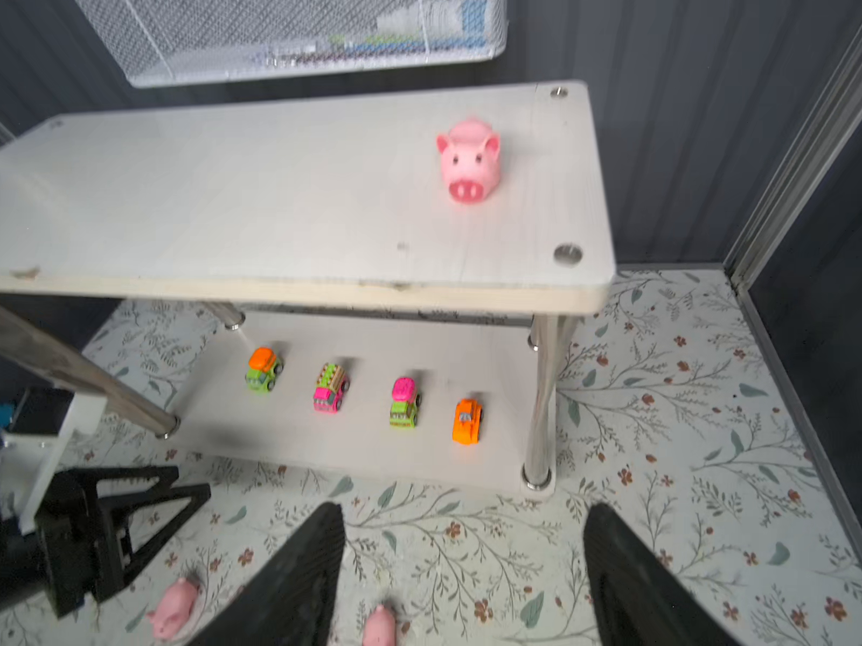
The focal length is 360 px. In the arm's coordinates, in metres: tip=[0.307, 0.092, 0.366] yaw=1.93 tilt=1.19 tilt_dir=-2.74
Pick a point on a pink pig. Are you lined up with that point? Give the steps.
Pink pig: at (470, 146)
Going straight down, the gripper lands at: (499, 617)
Gap right in the image ≈ 0.008 m (measured parallel to the ground, though from here the point appears left of the landing spot)
Gap up in the image ≈ 0.150 m
Image right, in the arm's axes = (cos(yaw), sin(yaw)) = (cos(1.93), sin(1.93)) = (-0.352, 0.936)
Image up, in the arm's axes = (-sin(yaw), cos(yaw)) = (-0.936, -0.352)
Move = gap right × image right + gap up × image up = 0.008 × (-0.352, 0.936) + 0.150 × (-0.936, -0.352) = (-0.143, -0.045) m
Goal = tip + move = (0.307, 0.092) + (-0.143, -0.045) = (0.164, 0.047) m
Length of the move = √((-0.143)² + (-0.045)²) = 0.150 m
Lined up (within 0.02 m)? 0.150 ≥ 0.02, so no
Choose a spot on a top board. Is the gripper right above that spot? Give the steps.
Top board: at (280, 200)
Going straight down, the gripper lands at: (499, 617)
Gap right in the image ≈ -0.107 m
Gap up in the image ≈ 0.166 m
Image right, in the arm's axes = (cos(yaw), sin(yaw)) = (cos(1.93), sin(1.93)) = (-0.352, 0.936)
Image up, in the arm's axes = (-sin(yaw), cos(yaw)) = (-0.936, -0.352)
Move = gap right × image right + gap up × image up = -0.107 × (-0.352, 0.936) + 0.166 × (-0.936, -0.352) = (-0.118, -0.159) m
Goal = tip + move = (0.307, 0.092) + (-0.118, -0.159) = (0.189, -0.067) m
Length of the move = √((-0.118)² + (-0.159)²) = 0.198 m
Lined up (within 0.02 m)? 0.198 ≥ 0.02, so no
